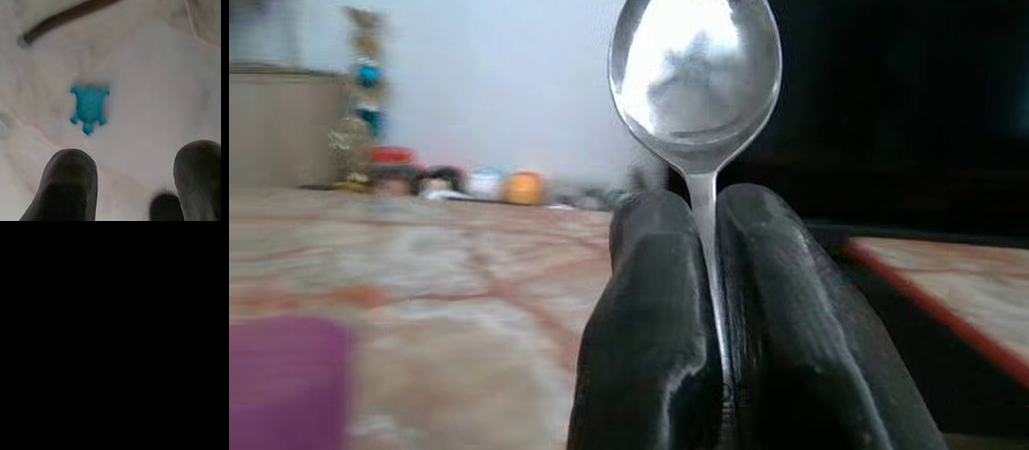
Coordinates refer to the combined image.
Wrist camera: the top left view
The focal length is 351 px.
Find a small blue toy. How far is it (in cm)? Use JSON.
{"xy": [90, 105], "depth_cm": 64.1}
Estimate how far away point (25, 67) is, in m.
0.662
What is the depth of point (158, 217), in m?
0.631
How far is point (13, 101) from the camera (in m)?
0.663
